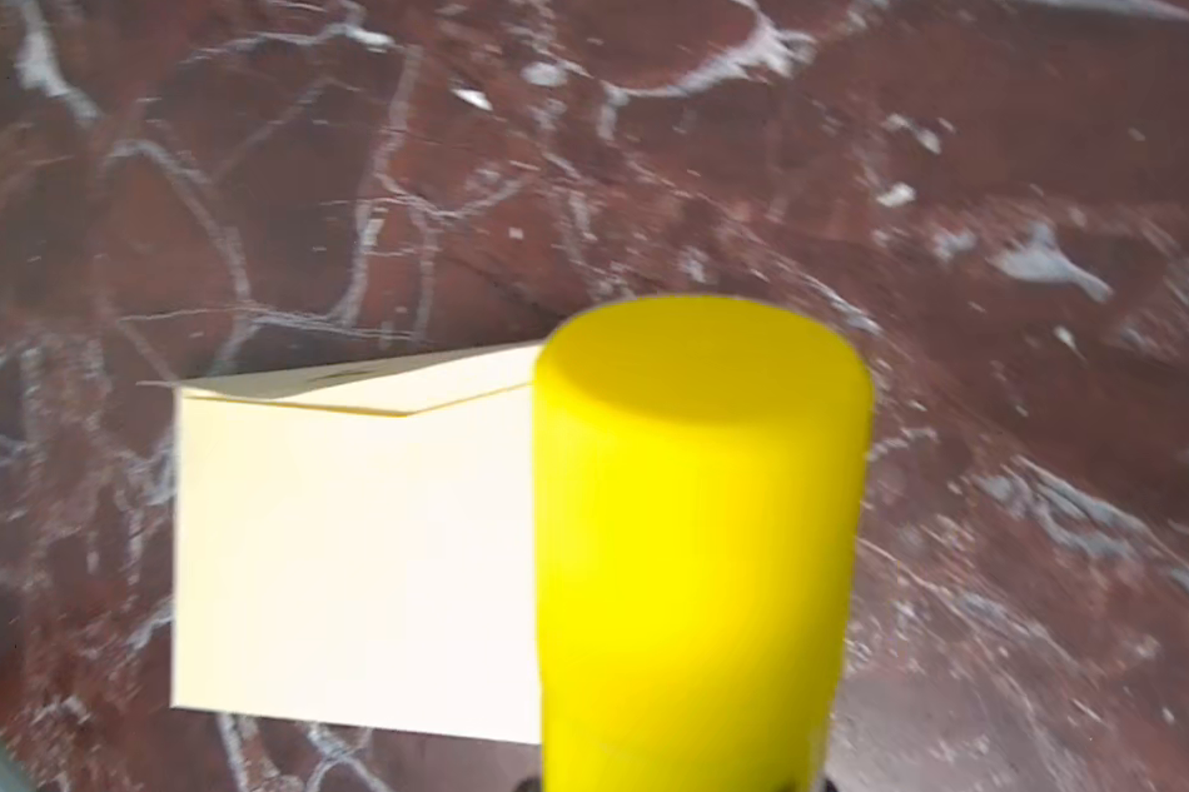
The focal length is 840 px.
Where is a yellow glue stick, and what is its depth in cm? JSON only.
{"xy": [700, 399], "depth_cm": 5.7}
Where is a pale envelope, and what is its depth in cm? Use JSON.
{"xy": [357, 541], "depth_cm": 28.0}
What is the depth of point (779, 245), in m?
0.23
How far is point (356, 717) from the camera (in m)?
0.27
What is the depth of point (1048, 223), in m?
0.20
